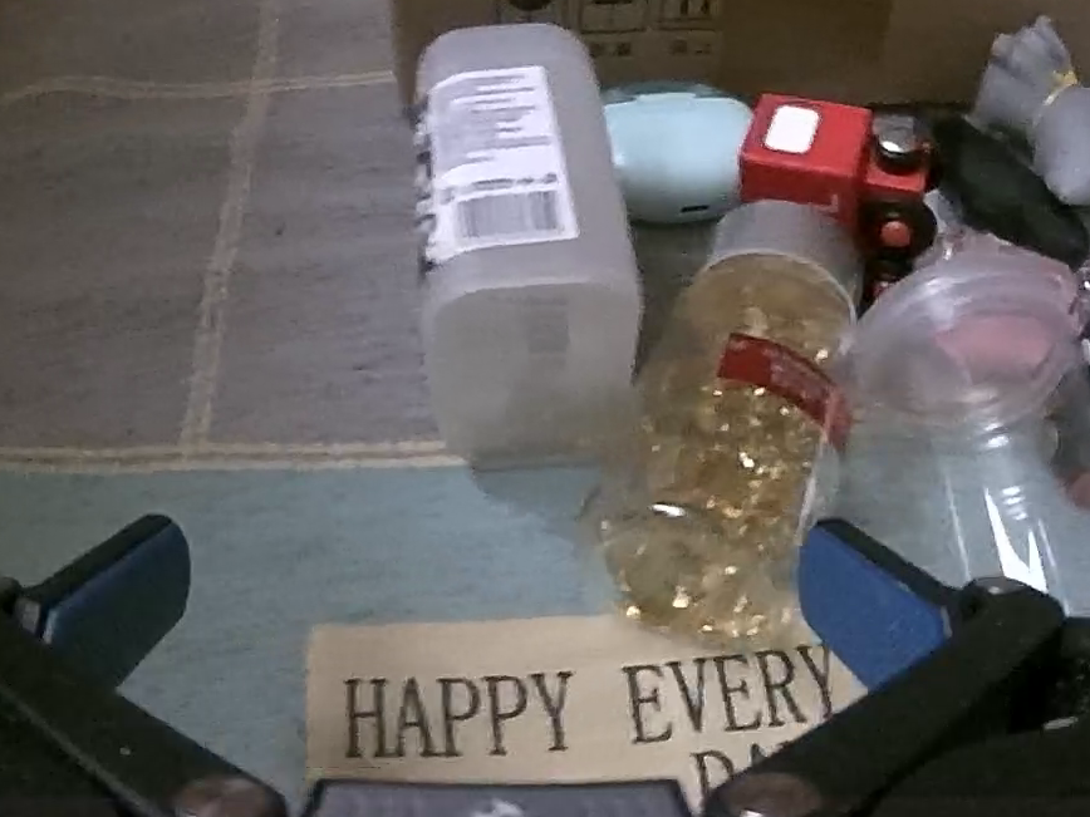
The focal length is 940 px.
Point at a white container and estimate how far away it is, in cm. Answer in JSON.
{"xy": [530, 274], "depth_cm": 16.7}
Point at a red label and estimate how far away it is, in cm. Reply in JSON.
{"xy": [767, 364], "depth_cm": 17.6}
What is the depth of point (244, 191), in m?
0.270
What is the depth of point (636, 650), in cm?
17.8
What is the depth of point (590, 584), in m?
0.188
